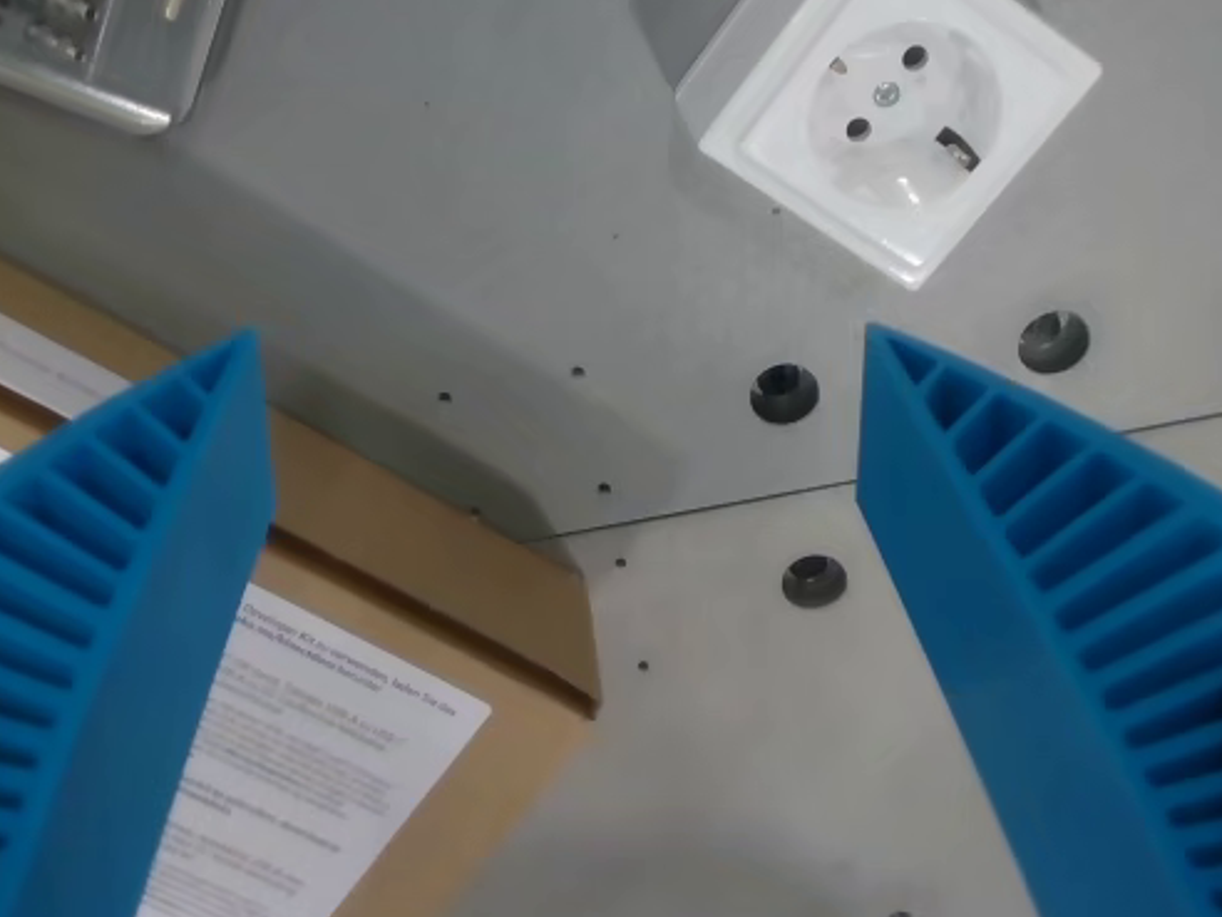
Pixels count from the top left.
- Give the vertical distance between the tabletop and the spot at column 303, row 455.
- 1.8 cm.
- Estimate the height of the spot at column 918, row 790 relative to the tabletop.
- 0.0 cm.
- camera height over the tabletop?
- 35.2 cm.
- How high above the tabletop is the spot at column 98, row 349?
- 2.1 cm.
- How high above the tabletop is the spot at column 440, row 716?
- 6.4 cm.
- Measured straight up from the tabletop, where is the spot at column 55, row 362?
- 3.6 cm.
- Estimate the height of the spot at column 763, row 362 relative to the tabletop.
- 0.0 cm.
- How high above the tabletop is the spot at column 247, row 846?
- 6.0 cm.
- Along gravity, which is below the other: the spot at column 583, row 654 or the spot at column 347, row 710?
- The spot at column 583, row 654.
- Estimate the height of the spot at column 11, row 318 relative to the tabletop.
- 2.7 cm.
